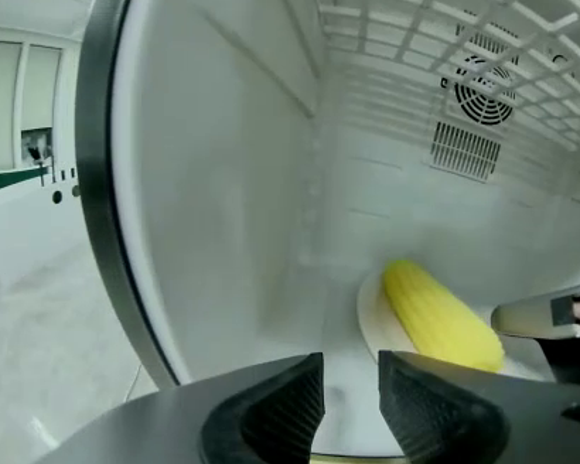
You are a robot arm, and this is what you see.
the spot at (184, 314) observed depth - 77 millimeters.
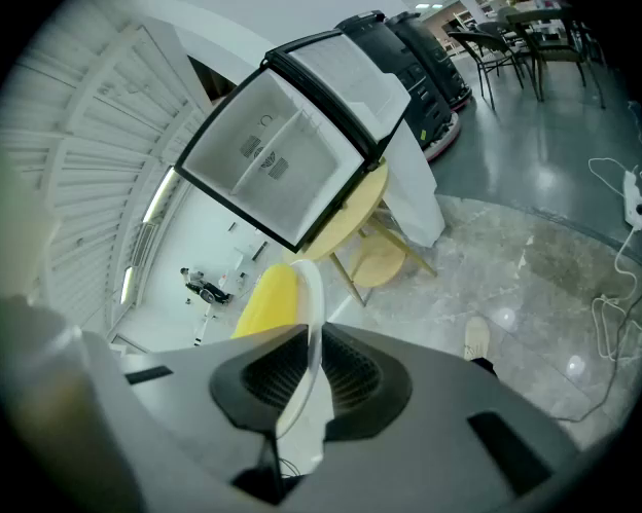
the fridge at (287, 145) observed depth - 540 millimeters.
